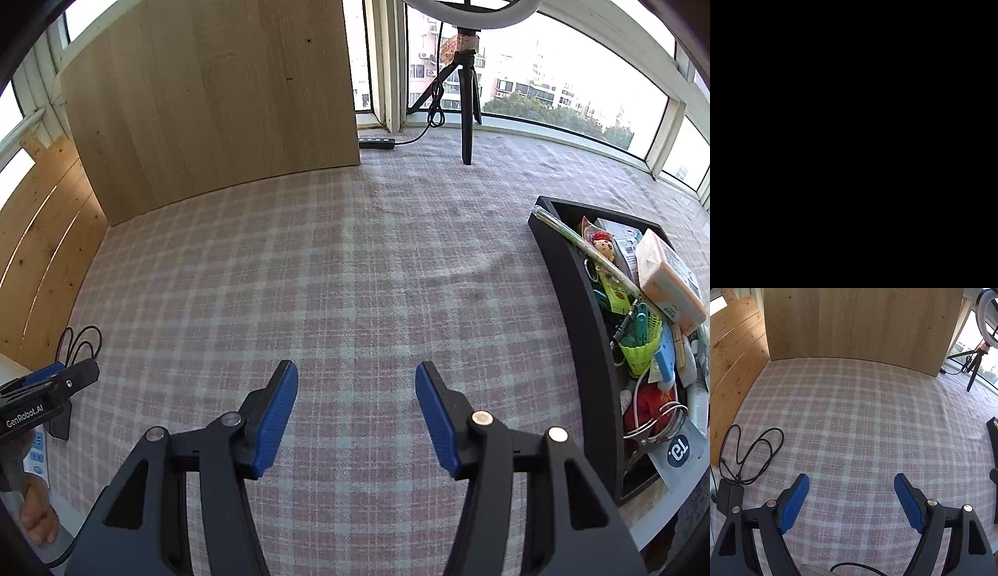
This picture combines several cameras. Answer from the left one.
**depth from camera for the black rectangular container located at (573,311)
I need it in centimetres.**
Looks like 21.4 centimetres.

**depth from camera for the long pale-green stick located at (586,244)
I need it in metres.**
Approximately 0.207 metres.

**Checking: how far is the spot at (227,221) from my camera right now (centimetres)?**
Its depth is about 33.5 centimetres.

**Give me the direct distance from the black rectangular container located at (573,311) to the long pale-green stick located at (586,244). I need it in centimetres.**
Around 7.3 centimetres.

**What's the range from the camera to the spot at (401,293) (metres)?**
Looks like 0.258 metres.

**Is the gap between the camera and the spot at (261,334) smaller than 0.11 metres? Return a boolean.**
false

